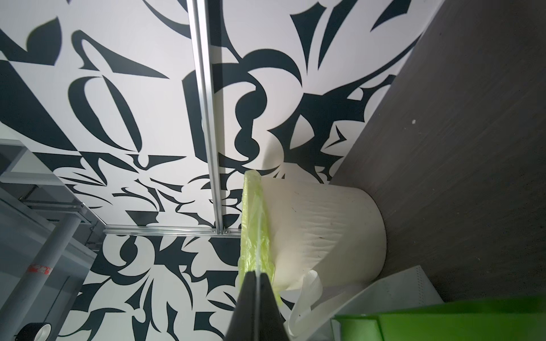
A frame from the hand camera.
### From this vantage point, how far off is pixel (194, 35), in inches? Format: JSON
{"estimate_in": 13.5}

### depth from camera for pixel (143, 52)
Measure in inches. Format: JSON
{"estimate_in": 14.9}

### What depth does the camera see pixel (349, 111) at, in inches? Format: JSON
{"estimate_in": 19.5}

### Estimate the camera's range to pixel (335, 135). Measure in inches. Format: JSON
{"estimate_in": 21.8}

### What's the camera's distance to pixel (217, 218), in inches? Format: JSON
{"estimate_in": 33.5}

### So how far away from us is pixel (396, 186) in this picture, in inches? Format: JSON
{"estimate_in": 15.2}

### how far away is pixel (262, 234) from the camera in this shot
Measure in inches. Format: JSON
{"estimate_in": 13.4}

